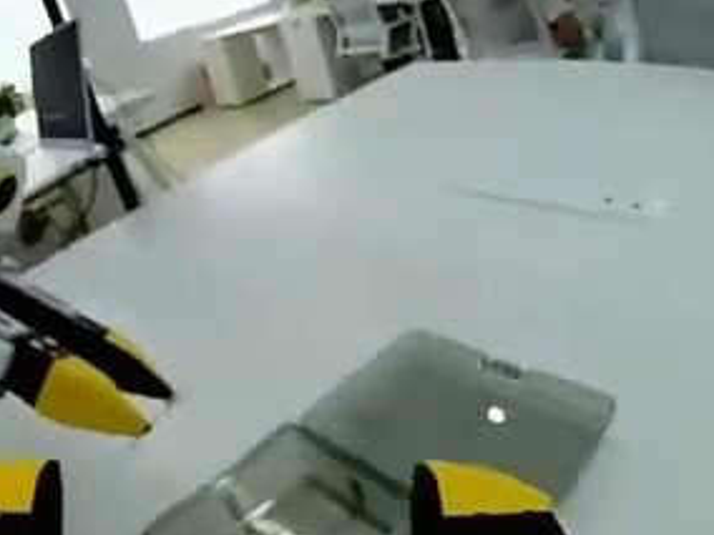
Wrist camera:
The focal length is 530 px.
Determine whether pixel x=368, y=378 is positioned farther from the camera than pixel x=179, y=43.
=> no
From the camera, how far is pixel x=86, y=410, in centimeters?
=> 19.5 centimetres
Pixel x=232, y=327 is how far from the camera, in centimeters?
=> 48.8 centimetres
